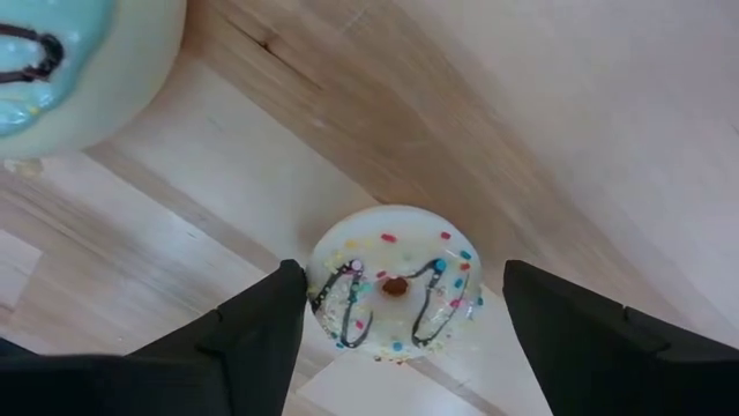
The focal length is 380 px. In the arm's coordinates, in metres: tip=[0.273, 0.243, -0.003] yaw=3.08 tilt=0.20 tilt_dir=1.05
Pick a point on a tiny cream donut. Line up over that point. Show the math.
Tiny cream donut: at (396, 297)
Where the gripper would land: (407, 275)
Error right in the image ≈ -0.003 m
Error up in the image ≈ -0.002 m
Image right, in the arm's axes = (cos(yaw), sin(yaw)) = (cos(3.08), sin(3.08)) = (-0.998, 0.062)
Image up, in the arm's axes = (-sin(yaw), cos(yaw)) = (-0.062, -0.998)
Move = error right · image right + error up · image up = -0.003 · (-0.998, 0.062) + (-0.002) · (-0.062, -0.998) = (0.003, 0.002) m
Target = tip + move = (0.273, 0.243) + (0.003, 0.002) = (0.276, 0.245) m
Distance to move = √(0.003² + 0.002²) = 0.004 m
Lined up before the move (within 0.02 m)? 0.004 < 0.02, so yes
